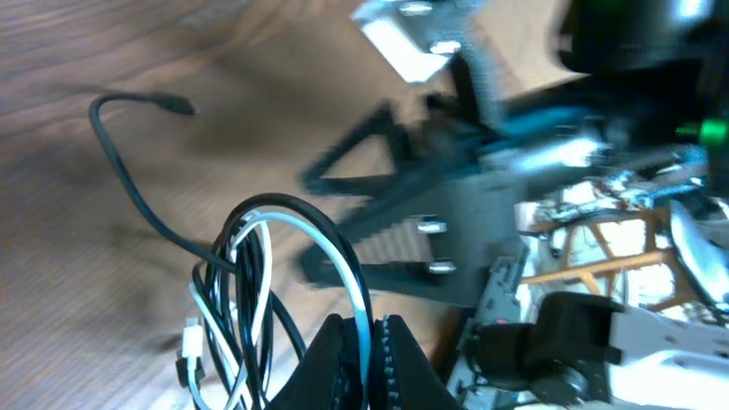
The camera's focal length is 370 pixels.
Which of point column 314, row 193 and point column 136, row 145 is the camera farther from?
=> point column 136, row 145
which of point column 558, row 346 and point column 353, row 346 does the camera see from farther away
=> point column 558, row 346
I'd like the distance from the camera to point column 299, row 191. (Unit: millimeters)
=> 369
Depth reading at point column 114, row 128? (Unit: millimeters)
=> 284
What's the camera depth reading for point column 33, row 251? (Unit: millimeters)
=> 235
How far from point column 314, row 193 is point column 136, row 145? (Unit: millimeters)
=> 157
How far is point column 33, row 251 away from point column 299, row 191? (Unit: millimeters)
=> 203
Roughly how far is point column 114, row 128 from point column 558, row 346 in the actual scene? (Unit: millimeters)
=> 404
